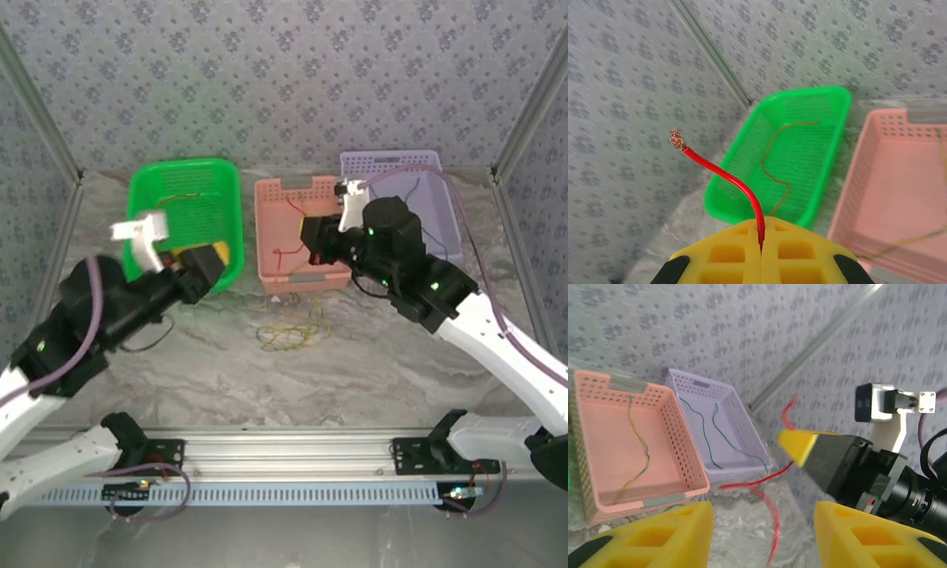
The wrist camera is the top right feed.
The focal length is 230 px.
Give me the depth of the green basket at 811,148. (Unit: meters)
About 0.583 m
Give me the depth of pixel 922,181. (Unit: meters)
About 0.404 m
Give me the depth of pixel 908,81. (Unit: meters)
About 0.531 m
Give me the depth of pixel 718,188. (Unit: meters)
About 0.541 m
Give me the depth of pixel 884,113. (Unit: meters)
About 0.445 m
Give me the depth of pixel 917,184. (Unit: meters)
About 0.407 m
